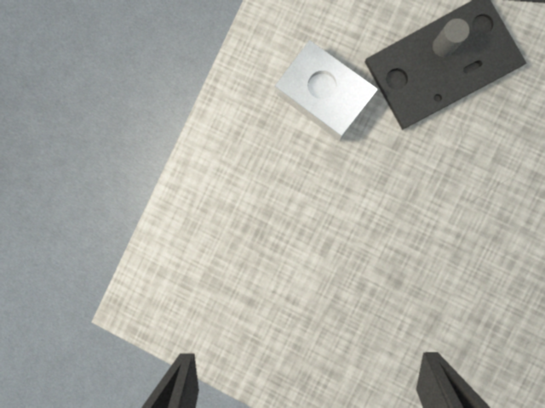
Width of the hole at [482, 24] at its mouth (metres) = 0.020
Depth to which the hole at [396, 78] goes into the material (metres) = 0.008
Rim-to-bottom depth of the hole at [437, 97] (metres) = 0.006
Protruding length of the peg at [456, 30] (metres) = 0.036
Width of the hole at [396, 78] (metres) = 0.022
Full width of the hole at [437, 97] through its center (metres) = 0.008
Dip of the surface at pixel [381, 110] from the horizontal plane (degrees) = 0
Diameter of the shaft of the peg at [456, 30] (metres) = 0.022
